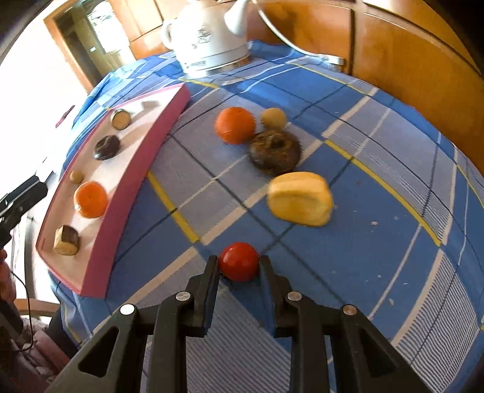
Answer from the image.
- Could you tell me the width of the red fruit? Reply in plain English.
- About 2.6 centimetres.
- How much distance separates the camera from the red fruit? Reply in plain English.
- Looks like 11.1 centimetres.
